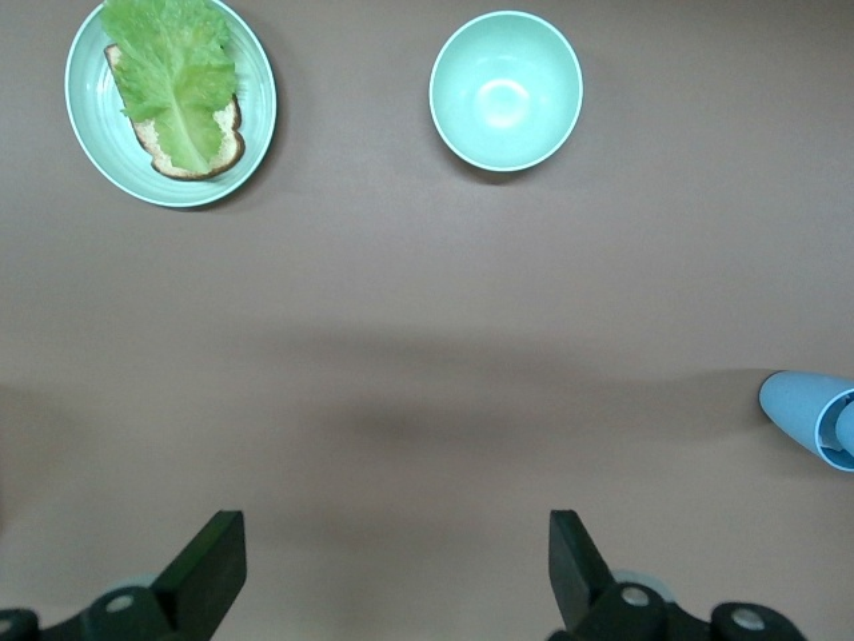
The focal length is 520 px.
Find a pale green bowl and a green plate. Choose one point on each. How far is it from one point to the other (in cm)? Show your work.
Pale green bowl: at (505, 79), depth ≈ 48.8 cm
Green plate: at (94, 100), depth ≈ 49.6 cm
Gap in the image plane ≈ 39.7 cm
Depth gap = 49.6 - 48.8 = 0.8 cm
Distance = sqrt(gap in the image plane^2 + depth gap^2) = sqrt(39.7^2 + 0.8^2) = 39.7 cm
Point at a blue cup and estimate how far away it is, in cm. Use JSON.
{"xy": [807, 403], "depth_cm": 47.1}
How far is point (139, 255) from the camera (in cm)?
53.5
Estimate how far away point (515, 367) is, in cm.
55.1
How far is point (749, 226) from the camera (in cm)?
52.3
